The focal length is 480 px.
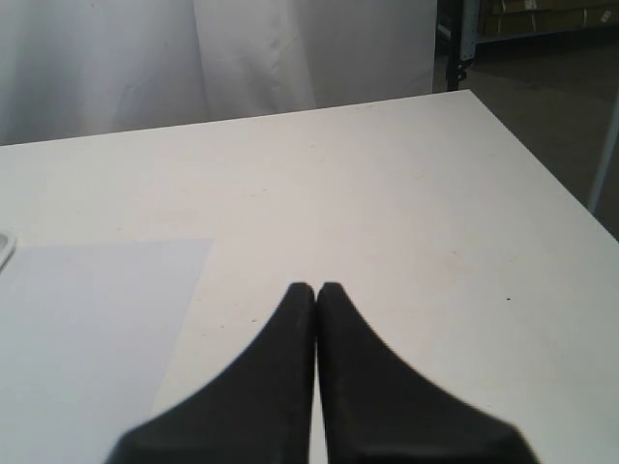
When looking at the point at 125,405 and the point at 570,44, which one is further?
the point at 570,44

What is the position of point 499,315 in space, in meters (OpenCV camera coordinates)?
(0.133, 0.072, 0.336)

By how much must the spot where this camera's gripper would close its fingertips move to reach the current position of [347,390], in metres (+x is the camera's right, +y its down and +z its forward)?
(0.004, -0.008, -0.051)

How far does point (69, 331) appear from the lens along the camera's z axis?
0.359 meters

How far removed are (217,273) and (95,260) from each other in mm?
117

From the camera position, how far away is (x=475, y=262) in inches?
15.05

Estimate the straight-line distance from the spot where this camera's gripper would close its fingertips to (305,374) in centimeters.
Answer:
4.4

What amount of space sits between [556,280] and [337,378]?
0.337 m

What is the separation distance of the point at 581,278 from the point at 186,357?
29.3 centimetres

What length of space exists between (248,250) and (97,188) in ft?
0.729

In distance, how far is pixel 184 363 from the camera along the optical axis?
1.066 ft

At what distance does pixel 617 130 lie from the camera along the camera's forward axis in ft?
3.192

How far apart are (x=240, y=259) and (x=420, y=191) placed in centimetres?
19.1

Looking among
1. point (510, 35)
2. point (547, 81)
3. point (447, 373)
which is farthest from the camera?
point (510, 35)

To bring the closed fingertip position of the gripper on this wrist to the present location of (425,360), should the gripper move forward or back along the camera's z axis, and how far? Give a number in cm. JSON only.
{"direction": "forward", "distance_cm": 19.0}

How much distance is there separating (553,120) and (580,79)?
0.567m

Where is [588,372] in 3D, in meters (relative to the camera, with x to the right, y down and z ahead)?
(0.170, 0.098, 0.292)

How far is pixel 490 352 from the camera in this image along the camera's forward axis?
310mm

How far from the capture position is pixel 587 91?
242.5 cm

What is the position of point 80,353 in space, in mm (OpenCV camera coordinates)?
(-161, 100, 340)

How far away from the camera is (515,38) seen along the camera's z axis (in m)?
2.871

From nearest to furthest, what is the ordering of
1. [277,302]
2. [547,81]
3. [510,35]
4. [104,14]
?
[277,302], [104,14], [547,81], [510,35]

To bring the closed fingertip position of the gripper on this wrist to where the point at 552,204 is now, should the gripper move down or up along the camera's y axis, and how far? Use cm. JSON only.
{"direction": "up", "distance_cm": 4.1}

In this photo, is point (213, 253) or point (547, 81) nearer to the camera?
point (213, 253)

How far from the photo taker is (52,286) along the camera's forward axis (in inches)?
15.83

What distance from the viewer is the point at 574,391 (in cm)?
28.3

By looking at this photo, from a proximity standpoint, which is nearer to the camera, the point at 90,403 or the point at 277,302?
the point at 90,403
